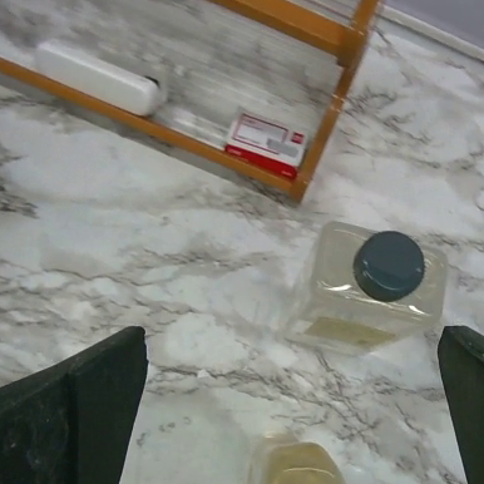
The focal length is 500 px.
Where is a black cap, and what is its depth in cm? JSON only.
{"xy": [390, 261], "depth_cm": 25.0}
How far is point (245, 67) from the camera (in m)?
0.475
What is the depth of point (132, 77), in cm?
40.6
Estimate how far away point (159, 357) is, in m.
0.390
